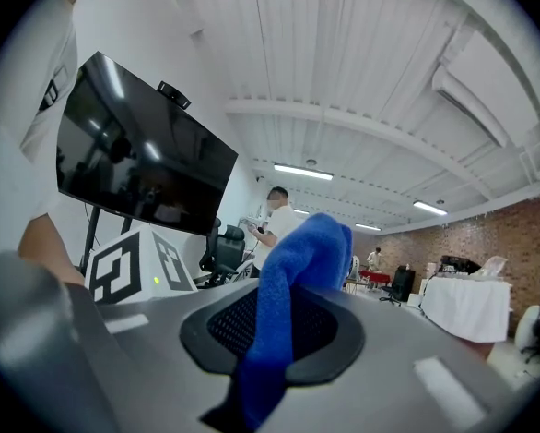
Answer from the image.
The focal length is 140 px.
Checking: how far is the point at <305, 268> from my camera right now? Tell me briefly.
Close to 0.093m.
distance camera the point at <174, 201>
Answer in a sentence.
The depth is 0.779m.
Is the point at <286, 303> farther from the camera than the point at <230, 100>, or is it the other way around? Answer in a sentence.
That would be the point at <230, 100>.
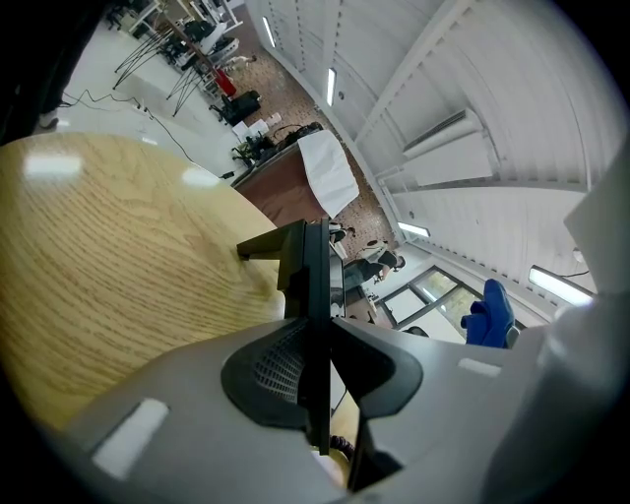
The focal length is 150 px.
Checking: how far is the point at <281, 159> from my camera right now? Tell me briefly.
Close to 0.688m.
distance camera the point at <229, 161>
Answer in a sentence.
The depth is 2.097m.
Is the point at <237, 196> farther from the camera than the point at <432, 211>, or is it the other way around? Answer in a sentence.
That would be the point at <432, 211>.
